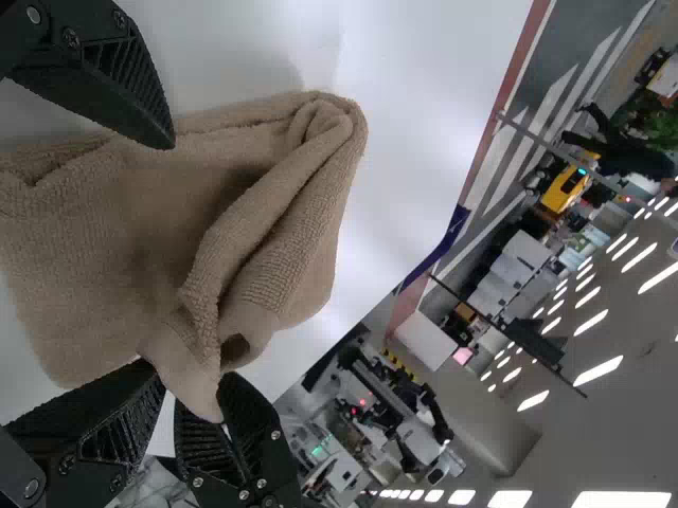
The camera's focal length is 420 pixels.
Is the gap between the camera and the surface at (x=298, y=373) smaller than 0.35 m? True or false? Answer: false
hey which is further back, the surface at (x=672, y=388) or the surface at (x=540, y=248) Answer: the surface at (x=540, y=248)
Which is nearer in depth, the surface at (x=499, y=453) or the surface at (x=362, y=33)? Answer: the surface at (x=362, y=33)
whether the surface at (x=673, y=343) is farther from the viewer than the surface at (x=519, y=465)
True or false? Answer: false
